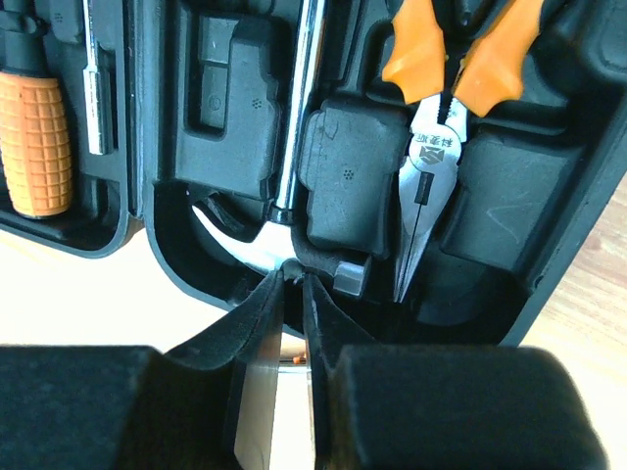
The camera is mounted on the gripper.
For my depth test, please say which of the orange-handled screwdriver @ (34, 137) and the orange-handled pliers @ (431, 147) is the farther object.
orange-handled screwdriver

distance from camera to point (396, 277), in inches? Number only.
4.8

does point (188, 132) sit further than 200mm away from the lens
No.

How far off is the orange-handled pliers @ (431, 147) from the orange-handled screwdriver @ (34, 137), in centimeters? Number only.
15.4

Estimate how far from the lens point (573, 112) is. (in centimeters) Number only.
9.7

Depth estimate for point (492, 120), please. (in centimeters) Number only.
10.0

